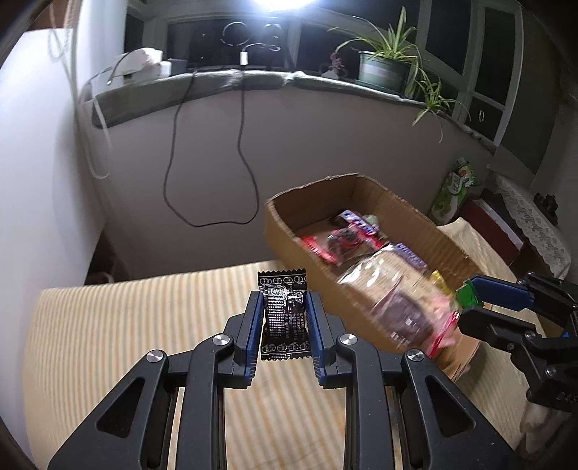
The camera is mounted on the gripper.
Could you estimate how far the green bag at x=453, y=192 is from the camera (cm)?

67.9 cm

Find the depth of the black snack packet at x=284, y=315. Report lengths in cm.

11.3 cm

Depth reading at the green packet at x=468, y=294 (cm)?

10.5 cm

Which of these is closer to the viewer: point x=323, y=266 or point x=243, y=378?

point x=243, y=378

